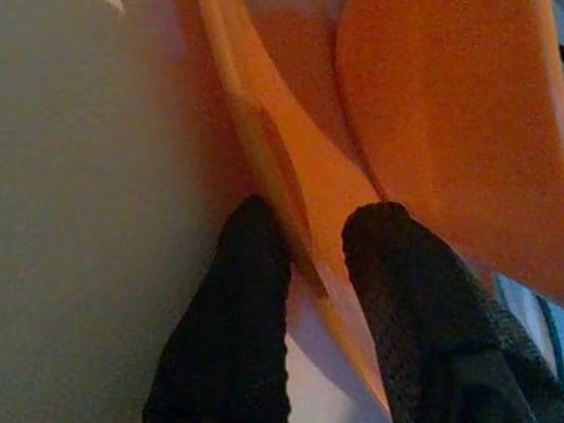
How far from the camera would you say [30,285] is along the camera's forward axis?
7.5cm

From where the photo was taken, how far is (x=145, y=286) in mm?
88

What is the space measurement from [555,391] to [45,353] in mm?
69

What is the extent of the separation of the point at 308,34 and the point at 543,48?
82mm

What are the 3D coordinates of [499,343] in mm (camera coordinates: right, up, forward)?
(28, -17, 65)

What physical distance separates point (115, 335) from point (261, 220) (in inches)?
1.19

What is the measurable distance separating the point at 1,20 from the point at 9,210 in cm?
3.0

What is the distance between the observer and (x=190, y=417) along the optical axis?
61mm

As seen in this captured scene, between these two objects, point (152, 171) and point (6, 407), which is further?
point (152, 171)

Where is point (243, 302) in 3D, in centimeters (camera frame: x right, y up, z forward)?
(-0.5, -1.3, 7.1)

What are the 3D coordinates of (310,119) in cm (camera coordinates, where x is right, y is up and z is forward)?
(0.8, 2.7, 14.6)

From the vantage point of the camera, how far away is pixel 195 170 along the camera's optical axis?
0.101m

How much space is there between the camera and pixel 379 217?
90mm

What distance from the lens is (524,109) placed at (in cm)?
9.5

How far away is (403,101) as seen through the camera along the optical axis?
0.427 ft

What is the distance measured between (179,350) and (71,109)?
0.046 m

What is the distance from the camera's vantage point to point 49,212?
7.9 centimetres

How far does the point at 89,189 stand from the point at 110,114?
0.015 meters

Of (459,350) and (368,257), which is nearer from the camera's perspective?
(459,350)

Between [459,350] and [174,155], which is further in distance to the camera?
[174,155]

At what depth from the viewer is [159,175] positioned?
95mm
